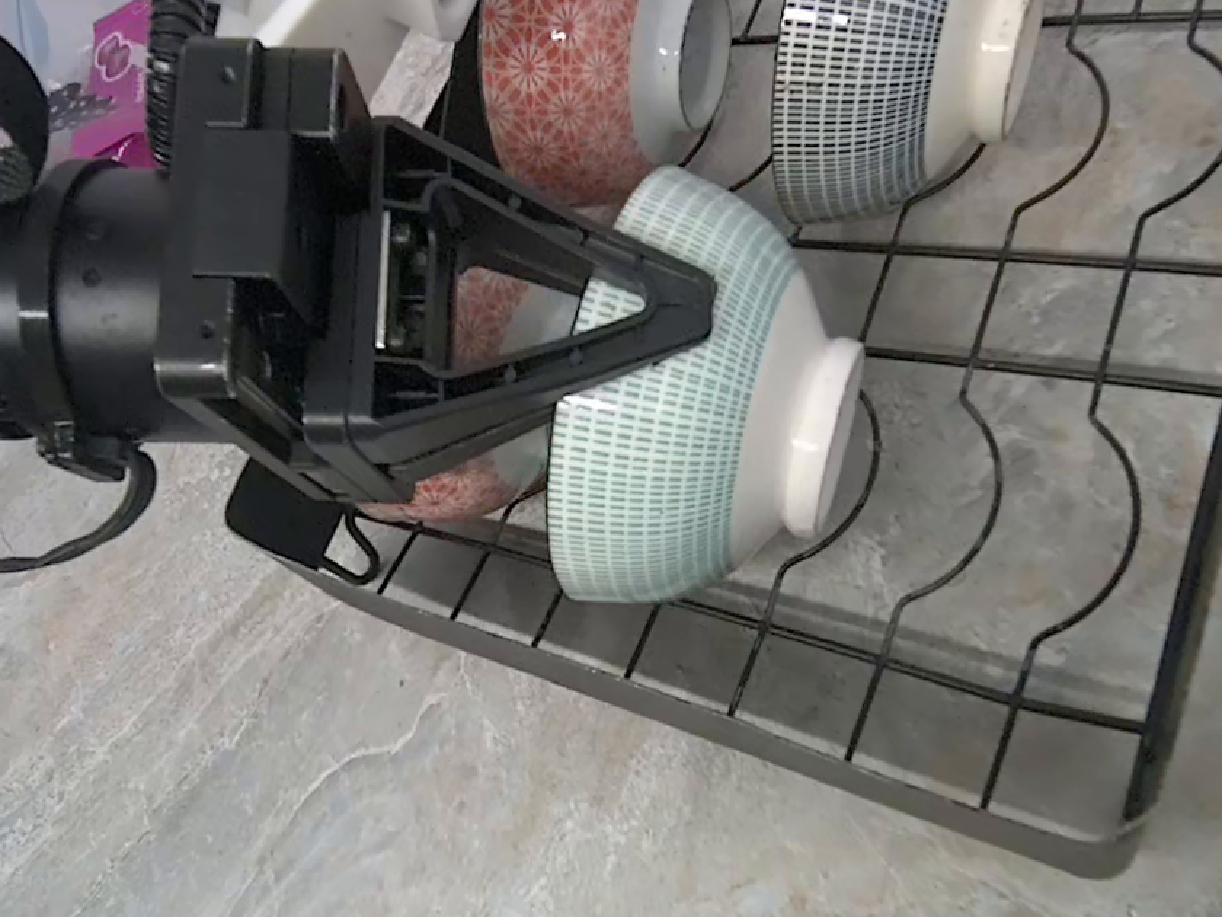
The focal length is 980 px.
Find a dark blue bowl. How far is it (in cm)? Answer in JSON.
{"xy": [901, 9], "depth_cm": 27.3}
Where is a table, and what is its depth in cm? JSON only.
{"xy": [492, 842], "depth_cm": 33.1}
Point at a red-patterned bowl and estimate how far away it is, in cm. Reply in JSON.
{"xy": [582, 24], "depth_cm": 32.1}
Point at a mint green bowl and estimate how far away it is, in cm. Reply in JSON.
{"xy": [688, 418], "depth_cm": 22.8}
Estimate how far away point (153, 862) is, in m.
0.388
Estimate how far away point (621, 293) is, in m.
0.227
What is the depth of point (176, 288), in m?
0.175
